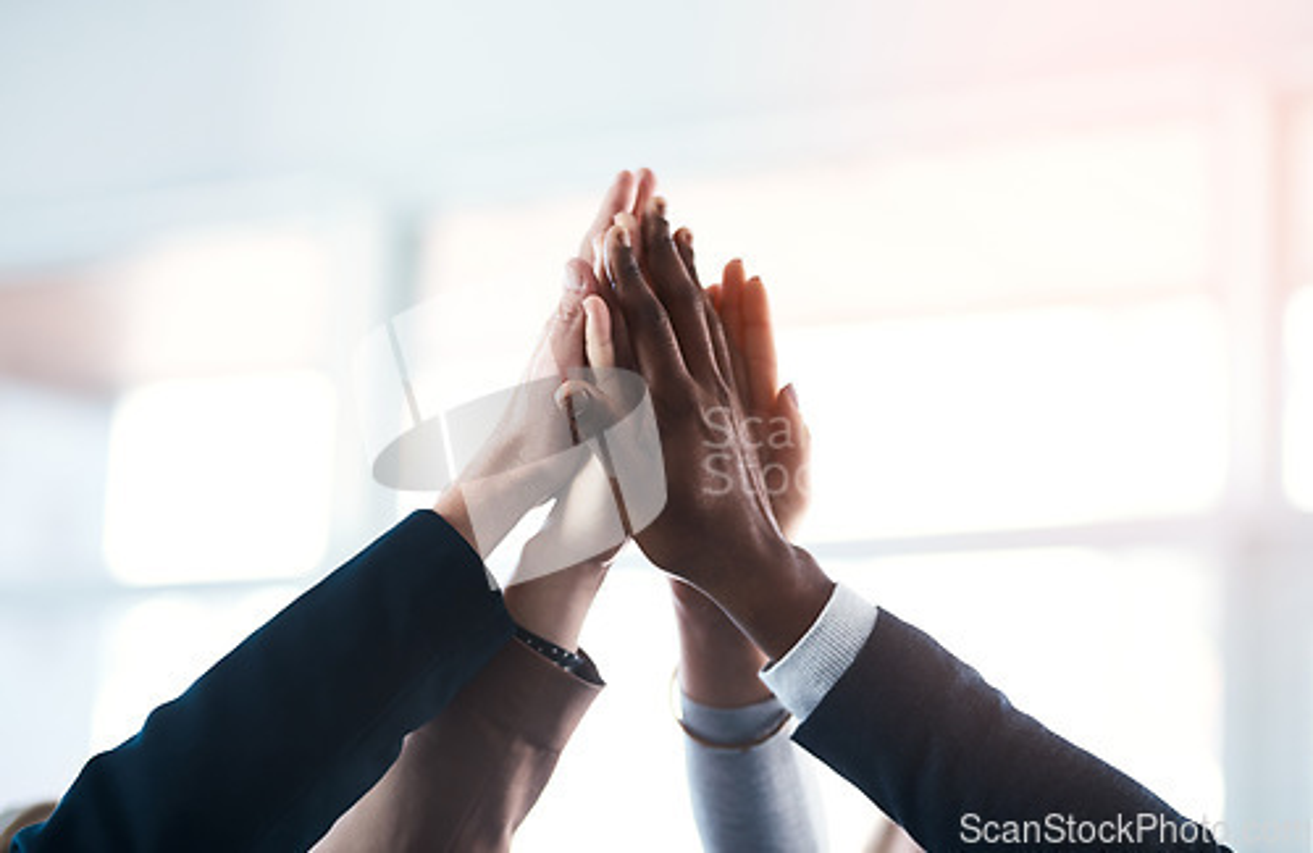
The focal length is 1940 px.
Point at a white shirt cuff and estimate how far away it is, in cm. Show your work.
Location: (823, 652)
Edge pixels: (783, 704), (862, 599)
Size in the image = √((862 − 783)² + (704 − 599)²) = 131 px
Physical size ≈ 6.5 cm
Depth = focal length × physical size ÷ size in the image = 1940 × 6.5 ÷ 131 = 96.3 cm
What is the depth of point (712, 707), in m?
1.145
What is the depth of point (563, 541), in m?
1.136
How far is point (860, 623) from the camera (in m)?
0.968
